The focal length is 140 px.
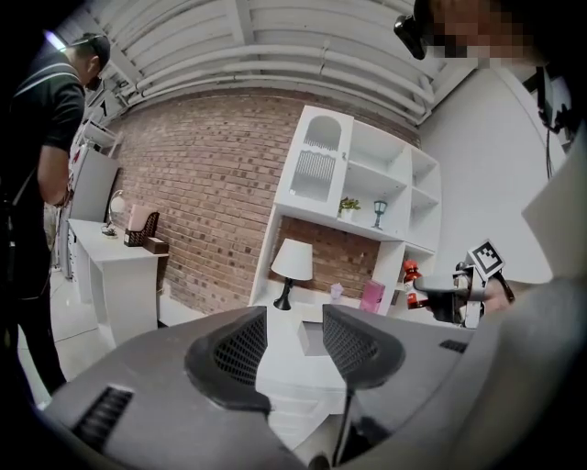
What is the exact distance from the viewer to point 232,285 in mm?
929

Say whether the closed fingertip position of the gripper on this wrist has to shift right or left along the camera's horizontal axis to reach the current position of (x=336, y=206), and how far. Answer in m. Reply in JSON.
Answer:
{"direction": "right", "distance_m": 0.189}

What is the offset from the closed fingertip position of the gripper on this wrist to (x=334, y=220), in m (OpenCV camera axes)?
(0.195, -0.120, 0.562)

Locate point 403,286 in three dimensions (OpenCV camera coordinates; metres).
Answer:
(0.641, 0.310, 0.658)

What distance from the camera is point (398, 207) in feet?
2.319

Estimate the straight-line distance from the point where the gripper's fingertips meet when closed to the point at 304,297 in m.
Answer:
0.807

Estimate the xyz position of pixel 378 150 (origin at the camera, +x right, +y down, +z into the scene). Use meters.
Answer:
(0.610, -0.607, 0.815)

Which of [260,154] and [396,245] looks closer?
[396,245]

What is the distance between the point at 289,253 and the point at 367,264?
0.645m

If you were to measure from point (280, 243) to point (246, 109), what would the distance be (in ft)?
4.164

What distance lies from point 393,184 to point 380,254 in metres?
0.452

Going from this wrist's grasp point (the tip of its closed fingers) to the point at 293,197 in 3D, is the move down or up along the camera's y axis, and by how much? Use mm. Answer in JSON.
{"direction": "up", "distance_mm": 221}

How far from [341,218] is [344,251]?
380 mm

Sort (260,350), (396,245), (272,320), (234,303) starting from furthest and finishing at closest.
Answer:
(234,303) → (396,245) → (272,320) → (260,350)

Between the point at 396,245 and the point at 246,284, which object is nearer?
the point at 396,245

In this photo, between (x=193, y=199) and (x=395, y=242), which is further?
(x=193, y=199)

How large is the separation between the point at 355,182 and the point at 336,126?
360mm

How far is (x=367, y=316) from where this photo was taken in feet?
0.263

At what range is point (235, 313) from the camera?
0.091 meters

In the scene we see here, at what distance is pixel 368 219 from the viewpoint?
0.872m

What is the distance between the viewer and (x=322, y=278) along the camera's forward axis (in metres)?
0.927

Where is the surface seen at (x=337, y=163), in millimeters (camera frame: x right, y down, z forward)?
(216, -351, 629)

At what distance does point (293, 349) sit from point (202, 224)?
1.004 meters

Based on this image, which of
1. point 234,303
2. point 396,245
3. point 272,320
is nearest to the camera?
point 272,320

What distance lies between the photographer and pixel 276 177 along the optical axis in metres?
0.958

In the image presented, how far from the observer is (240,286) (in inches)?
36.54

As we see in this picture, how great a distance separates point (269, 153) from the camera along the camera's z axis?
96.5 centimetres
